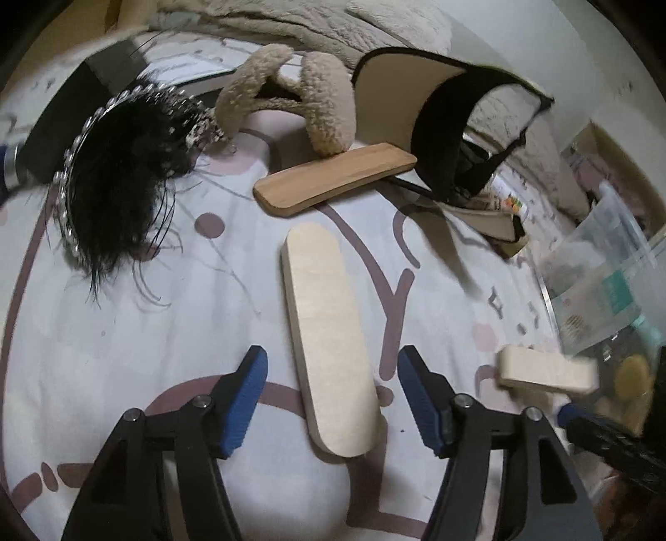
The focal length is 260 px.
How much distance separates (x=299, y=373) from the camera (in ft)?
0.390

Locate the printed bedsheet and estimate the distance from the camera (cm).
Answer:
(167,354), 9.7 cm

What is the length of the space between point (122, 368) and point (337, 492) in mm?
117

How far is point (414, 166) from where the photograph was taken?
23.5cm

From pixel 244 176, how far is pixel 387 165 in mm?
126

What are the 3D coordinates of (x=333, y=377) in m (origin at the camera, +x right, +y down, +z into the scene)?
(0.001, 0.044, 0.116)

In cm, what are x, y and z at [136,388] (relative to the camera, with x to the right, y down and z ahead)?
(-8.5, 4.5, 8.2)

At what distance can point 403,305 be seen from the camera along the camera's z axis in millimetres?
172

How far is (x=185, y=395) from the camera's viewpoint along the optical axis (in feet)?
0.300

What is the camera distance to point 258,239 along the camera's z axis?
0.154 m

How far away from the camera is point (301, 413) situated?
4.36 inches

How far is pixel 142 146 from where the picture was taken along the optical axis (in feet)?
0.351

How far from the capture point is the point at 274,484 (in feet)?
0.285

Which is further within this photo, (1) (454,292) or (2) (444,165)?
(2) (444,165)

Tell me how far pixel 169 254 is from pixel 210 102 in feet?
0.662

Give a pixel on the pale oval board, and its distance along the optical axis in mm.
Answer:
(329, 333), 127 mm

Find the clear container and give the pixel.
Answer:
(604,271)

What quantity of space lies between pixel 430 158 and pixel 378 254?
0.461 ft

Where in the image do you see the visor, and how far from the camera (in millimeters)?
(437, 125), 228 millimeters

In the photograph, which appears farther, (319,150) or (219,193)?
(319,150)

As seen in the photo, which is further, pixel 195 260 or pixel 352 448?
pixel 195 260
